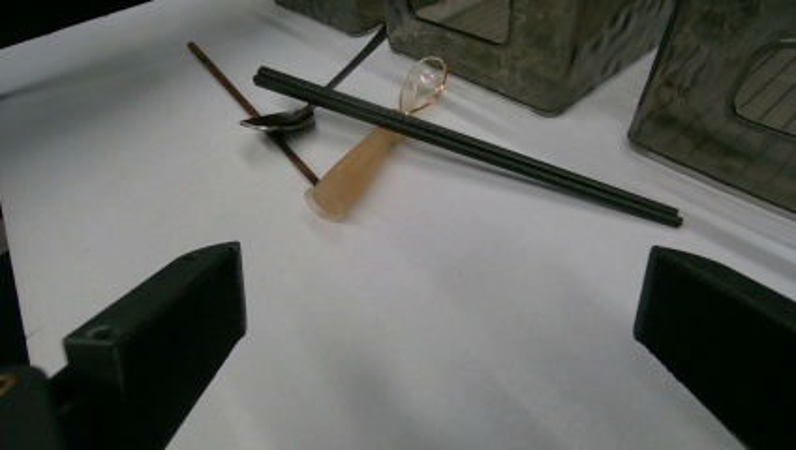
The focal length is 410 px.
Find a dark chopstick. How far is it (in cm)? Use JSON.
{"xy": [273, 79], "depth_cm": 24.1}
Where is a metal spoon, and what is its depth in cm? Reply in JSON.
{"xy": [288, 120], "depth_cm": 24.2}
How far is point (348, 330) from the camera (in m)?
0.155
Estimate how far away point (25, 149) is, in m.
0.282
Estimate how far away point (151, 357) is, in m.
0.060
